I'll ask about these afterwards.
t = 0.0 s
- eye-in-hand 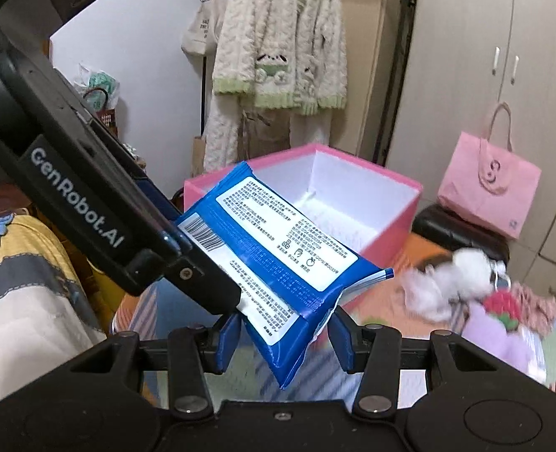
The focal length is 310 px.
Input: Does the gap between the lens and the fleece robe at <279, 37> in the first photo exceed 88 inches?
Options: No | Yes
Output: No
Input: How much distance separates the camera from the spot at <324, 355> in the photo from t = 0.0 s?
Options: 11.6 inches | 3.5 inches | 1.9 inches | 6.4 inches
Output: 11.6 inches
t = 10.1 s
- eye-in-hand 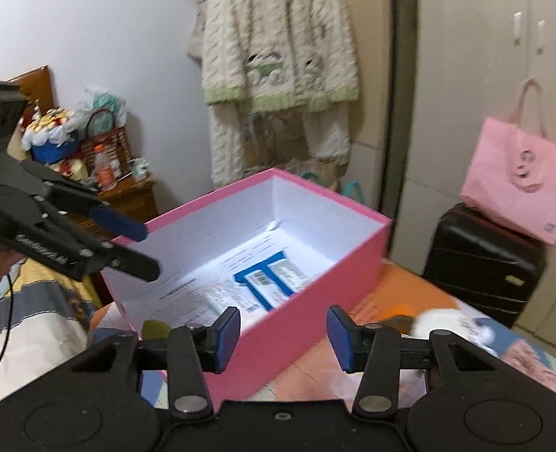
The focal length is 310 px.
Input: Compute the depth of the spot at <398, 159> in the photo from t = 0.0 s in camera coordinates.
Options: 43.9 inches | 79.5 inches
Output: 43.9 inches
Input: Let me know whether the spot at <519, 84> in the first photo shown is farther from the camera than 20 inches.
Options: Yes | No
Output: Yes
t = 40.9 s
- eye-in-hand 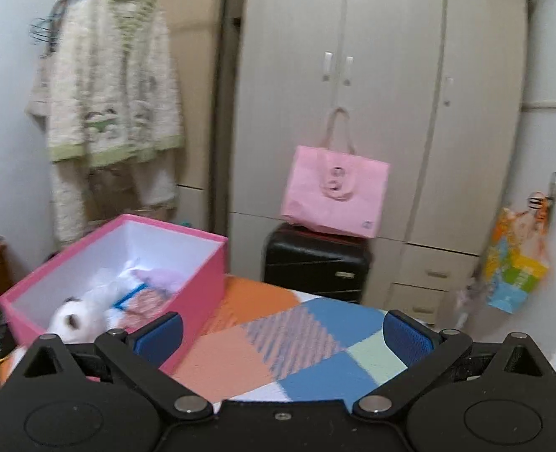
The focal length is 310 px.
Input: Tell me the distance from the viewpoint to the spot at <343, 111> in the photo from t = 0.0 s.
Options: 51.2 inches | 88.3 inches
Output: 51.2 inches
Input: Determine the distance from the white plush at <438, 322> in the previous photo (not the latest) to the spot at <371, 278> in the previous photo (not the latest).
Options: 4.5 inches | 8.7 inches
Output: 4.5 inches
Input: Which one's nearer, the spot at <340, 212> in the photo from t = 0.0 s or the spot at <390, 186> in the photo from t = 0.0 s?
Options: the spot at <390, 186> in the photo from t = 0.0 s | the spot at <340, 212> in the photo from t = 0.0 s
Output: the spot at <390, 186> in the photo from t = 0.0 s
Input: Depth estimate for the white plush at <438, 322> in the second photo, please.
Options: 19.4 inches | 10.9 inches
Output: 10.9 inches
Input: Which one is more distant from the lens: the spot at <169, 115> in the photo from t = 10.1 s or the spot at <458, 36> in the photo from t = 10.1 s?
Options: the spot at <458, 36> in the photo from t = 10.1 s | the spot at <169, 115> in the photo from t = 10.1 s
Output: the spot at <169, 115> in the photo from t = 10.1 s
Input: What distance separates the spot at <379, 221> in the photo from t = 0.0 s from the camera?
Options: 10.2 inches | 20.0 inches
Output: 20.0 inches
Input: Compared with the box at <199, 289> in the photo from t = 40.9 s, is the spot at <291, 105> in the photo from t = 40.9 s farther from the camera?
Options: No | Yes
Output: Yes
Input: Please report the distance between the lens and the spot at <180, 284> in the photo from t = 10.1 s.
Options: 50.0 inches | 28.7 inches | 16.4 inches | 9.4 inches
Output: 16.4 inches
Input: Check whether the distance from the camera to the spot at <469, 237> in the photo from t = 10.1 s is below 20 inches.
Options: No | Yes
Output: No
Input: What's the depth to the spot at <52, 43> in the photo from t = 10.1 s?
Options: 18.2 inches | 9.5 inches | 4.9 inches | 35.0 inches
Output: 35.0 inches
